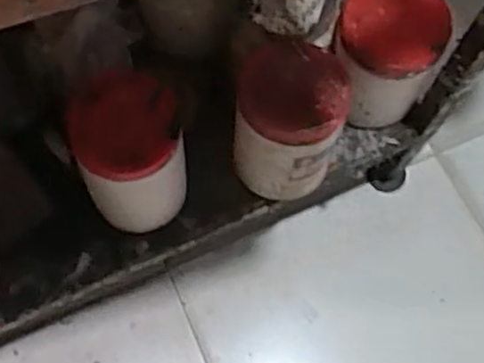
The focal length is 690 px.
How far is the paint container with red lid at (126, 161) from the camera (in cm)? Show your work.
Endpoints: (127, 68), (127, 233)
Real size ≈ 15.7 cm
Apparent size = 233 − 68 = 165 px
Distance = focal length × real size ÷ apparent size = 690 × 15.7 ÷ 165 = 65.7 cm
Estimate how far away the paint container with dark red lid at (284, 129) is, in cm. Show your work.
Endpoints: (288, 39), (288, 201)
Real size ≈ 15.8 cm
Apparent size = 201 − 39 = 162 px
Distance = focal length × real size ÷ apparent size = 690 × 15.8 ÷ 162 = 67.3 cm
